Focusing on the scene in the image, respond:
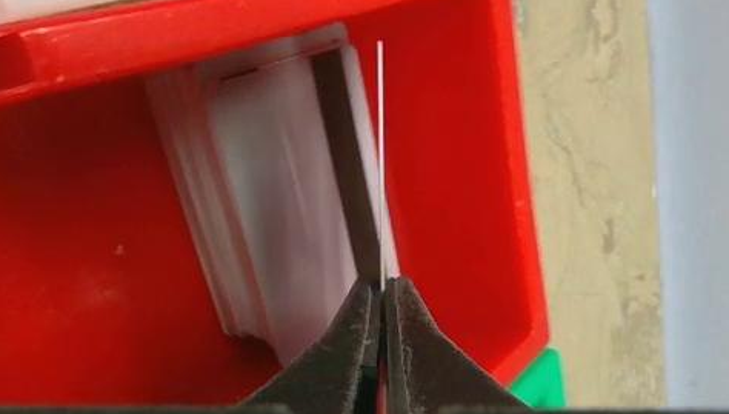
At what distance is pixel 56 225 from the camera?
0.17 m

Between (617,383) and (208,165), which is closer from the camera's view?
(208,165)

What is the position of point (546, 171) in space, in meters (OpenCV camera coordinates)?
(0.095, -0.018, 0.346)

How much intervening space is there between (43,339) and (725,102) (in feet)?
1.39

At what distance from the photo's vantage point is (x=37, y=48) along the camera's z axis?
0.307 ft

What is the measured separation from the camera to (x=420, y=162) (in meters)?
0.20

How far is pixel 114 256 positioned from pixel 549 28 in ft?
0.80

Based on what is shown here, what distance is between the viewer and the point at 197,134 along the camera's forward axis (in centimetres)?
17.7

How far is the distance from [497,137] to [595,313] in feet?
0.84

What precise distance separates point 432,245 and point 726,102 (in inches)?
12.50

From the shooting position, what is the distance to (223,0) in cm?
11.4

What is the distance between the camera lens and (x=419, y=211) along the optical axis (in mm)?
212

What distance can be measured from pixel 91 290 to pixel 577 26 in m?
0.28

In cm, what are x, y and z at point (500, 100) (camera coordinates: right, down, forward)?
(3.6, -2.8, 17.7)

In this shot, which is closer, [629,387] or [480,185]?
[480,185]

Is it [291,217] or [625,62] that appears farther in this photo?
[625,62]

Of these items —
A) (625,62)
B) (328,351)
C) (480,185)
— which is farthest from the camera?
(625,62)

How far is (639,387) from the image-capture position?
0.46 meters

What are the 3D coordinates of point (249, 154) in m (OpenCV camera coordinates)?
(-0.031, -0.014, 0.181)

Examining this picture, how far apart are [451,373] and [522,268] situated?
11.0cm

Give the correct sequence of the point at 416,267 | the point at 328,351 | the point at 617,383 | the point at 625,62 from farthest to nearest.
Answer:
the point at 617,383 → the point at 625,62 → the point at 416,267 → the point at 328,351

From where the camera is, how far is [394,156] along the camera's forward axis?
0.690 feet

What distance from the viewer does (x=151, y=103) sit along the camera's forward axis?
0.605ft
